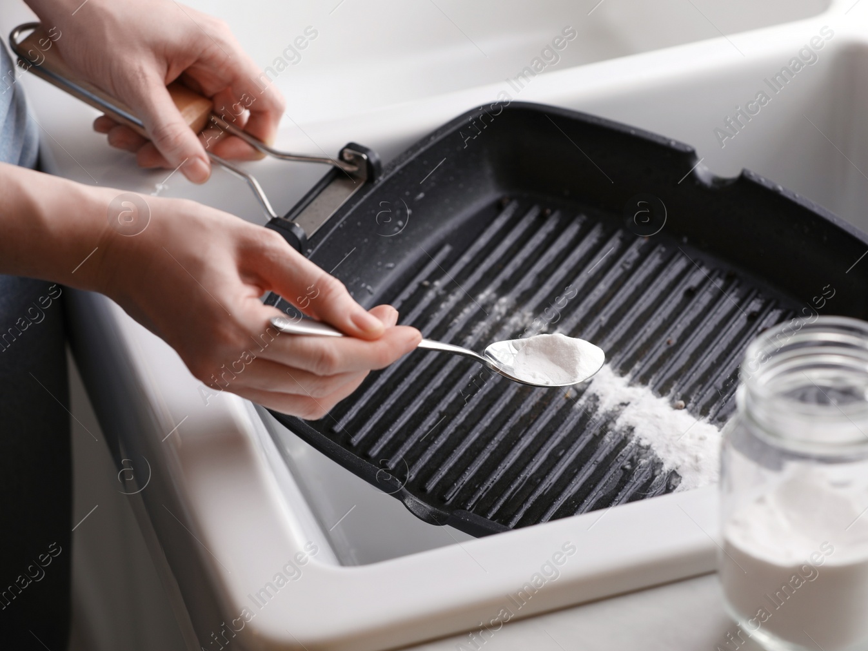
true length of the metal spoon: 163 mm.
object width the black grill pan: 228 mm.
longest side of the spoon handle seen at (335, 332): 94 mm.
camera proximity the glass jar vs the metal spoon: The glass jar.
